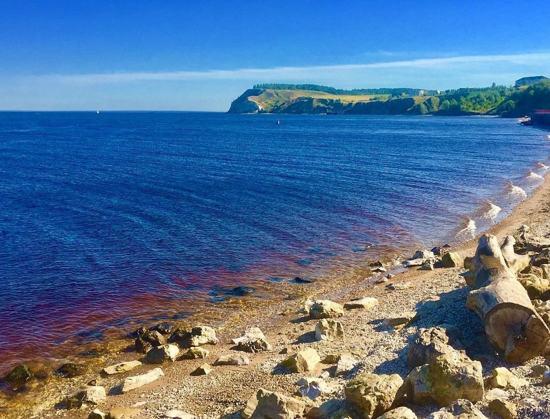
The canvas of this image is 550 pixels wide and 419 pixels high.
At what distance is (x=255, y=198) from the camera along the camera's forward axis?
57.1 m

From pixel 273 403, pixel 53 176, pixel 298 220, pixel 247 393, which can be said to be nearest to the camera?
pixel 273 403

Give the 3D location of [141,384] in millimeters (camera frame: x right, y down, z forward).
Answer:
(-5880, 7665, 20000)

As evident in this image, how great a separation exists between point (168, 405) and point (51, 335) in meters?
11.3

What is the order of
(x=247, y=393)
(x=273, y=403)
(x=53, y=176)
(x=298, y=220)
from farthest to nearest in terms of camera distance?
(x=53, y=176)
(x=298, y=220)
(x=247, y=393)
(x=273, y=403)

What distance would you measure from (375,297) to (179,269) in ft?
48.3

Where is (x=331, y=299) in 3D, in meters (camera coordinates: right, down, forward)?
(3.71, 5.90, 29.81)

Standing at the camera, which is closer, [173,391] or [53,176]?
[173,391]

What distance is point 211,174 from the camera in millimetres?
75812

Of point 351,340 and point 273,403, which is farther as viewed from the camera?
point 351,340

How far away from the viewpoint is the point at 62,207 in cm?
5266

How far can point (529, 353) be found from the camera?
1599 centimetres

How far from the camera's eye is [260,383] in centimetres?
1883

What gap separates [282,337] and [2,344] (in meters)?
15.2

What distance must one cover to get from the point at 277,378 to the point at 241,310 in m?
9.67

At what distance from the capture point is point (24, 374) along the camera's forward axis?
21391 mm

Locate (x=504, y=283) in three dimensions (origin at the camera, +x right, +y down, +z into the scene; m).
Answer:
(9.02, 2.91, 17.89)

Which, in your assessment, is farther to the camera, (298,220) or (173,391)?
(298,220)

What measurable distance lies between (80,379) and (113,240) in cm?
2082

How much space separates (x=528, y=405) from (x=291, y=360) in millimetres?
9444

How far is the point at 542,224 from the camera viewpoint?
42.0m

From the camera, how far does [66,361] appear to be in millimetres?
22859

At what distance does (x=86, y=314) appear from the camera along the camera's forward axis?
1098 inches
